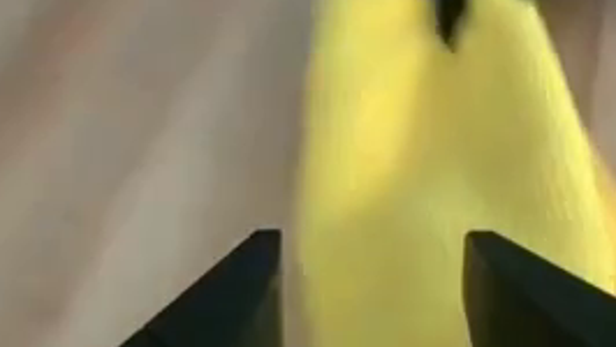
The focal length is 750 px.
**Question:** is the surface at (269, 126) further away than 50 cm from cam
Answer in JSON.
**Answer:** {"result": false}

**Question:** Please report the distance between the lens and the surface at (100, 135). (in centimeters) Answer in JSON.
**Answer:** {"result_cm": 25.6}

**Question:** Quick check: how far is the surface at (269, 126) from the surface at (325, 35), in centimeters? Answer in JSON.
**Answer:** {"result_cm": 4.1}

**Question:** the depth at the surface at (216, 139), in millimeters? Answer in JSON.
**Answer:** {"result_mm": 251}

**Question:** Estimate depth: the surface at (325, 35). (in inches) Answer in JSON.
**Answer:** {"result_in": 10.5}

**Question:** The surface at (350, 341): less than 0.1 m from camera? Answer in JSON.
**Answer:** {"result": false}

